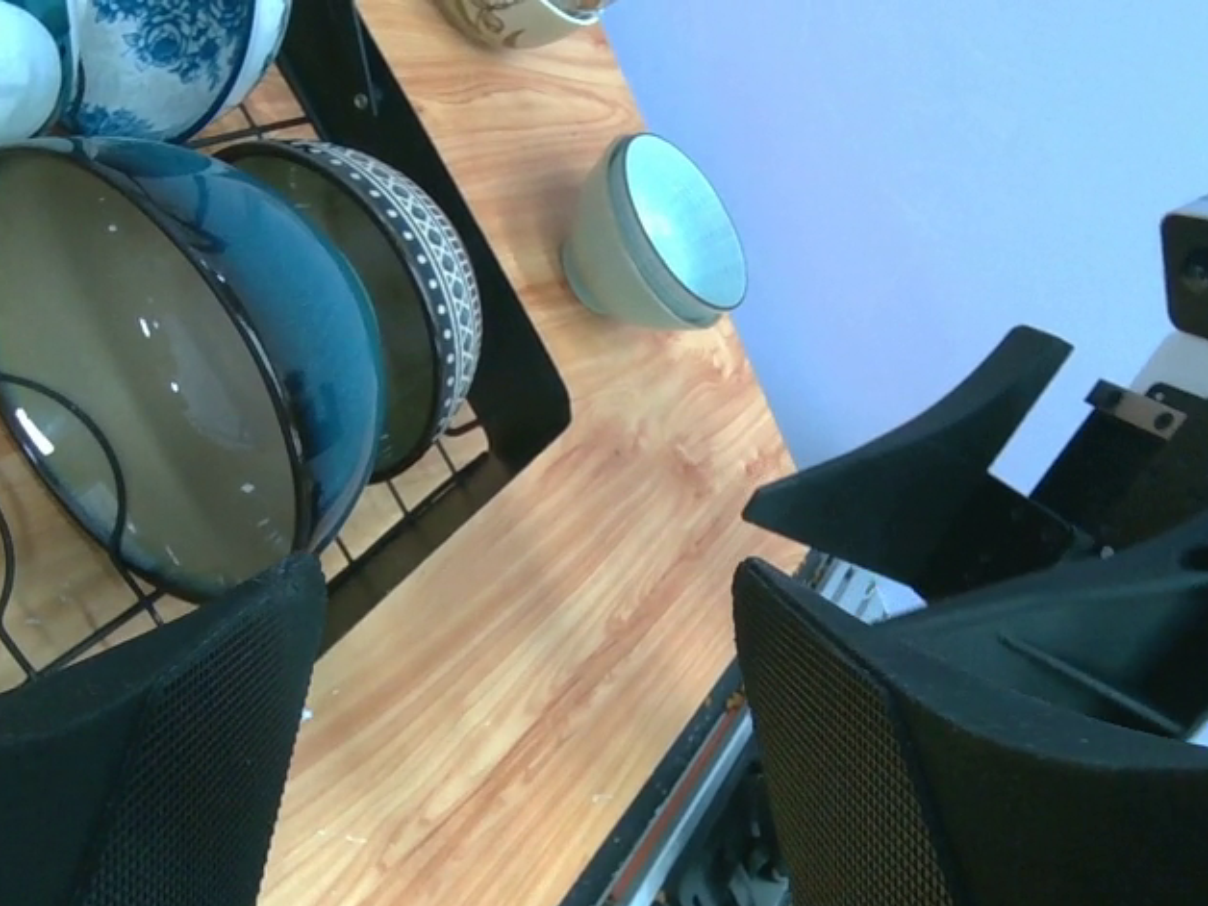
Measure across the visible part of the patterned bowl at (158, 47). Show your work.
Real size ≈ 4.1 cm
Edge pixels: (81, 62), (239, 72)
Size in pixels = √((239 - 81)² + (72 - 62)²) = 158 px
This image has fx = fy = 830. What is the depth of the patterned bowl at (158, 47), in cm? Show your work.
Depth = focal length · real size / size in pixels = 830 · 4.1 / 158 = 21.5 cm
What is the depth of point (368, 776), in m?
0.31
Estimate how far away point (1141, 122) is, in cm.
52.5
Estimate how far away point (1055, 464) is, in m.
0.28
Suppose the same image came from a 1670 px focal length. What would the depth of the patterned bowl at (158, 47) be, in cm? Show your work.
Depth = focal length · real size / size in pixels = 1670 · 4.1 / 158 = 43.3 cm
